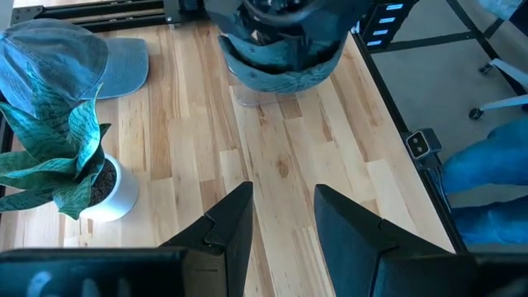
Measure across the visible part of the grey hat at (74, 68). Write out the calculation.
Physical size ~ 14.3 cm
Opposite edges: (74, 25), (74, 101)
Apparent size = 101 - 25 = 76 px
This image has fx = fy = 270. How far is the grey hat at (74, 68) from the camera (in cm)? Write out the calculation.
Depth = focal length * physical size / apparent size = 270 * 14.3 / 76 = 50.8 cm
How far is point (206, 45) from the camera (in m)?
0.603
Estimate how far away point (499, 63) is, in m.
1.676
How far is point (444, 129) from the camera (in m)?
1.522
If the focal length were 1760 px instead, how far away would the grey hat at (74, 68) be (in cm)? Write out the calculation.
Depth = focal length * physical size / apparent size = 1760 * 14.3 / 76 = 331.2 cm
